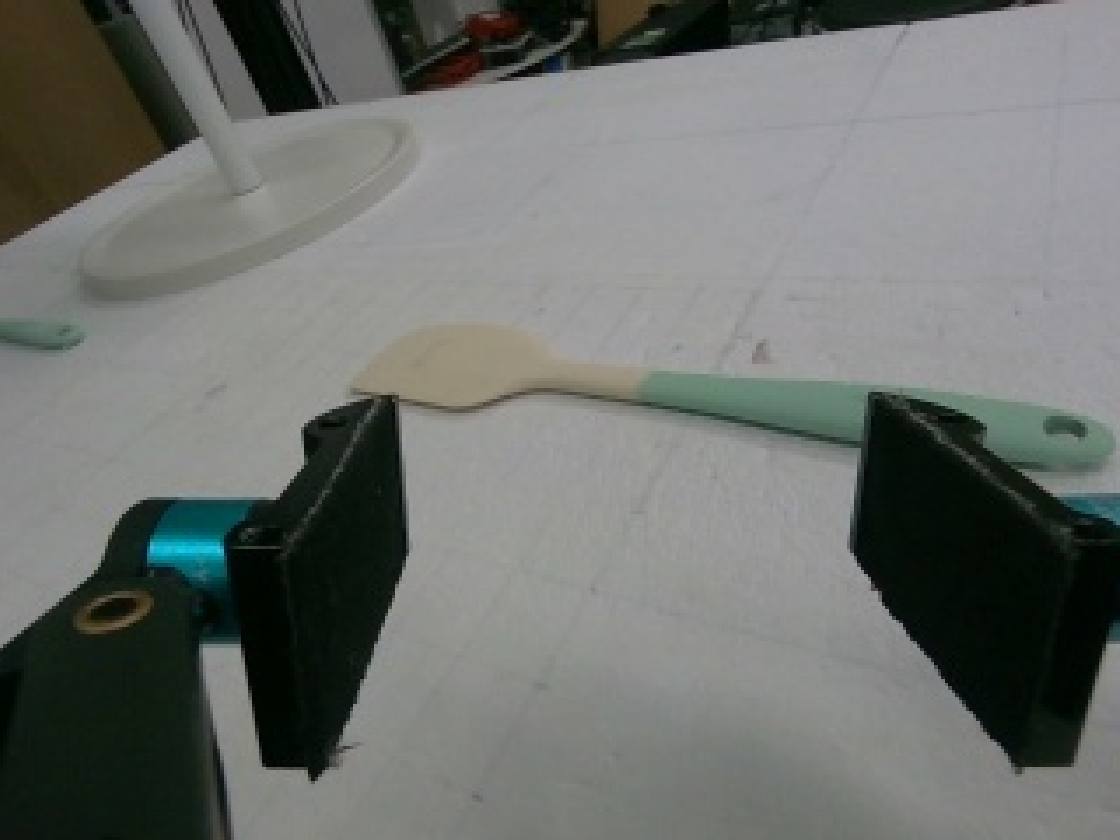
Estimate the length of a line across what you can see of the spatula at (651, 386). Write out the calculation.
True size ≈ 20.9 cm
Edge pixels: (375, 359), (1110, 432)
Size in pixels = √((1110 − 375)² + (432 − 359)²) = 739 px
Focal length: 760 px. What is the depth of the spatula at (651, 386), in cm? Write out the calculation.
Distance = focal length × true size ÷ size in pixels = 760 × 20.9 ÷ 739 = 21.5 cm
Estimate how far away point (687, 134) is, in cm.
35.5
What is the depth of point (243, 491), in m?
0.230
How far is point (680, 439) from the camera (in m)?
0.194
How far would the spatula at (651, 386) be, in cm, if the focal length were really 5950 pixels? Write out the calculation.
Distance = focal length × true size ÷ size in pixels = 5950 × 20.9 ÷ 739 = 168.3 cm
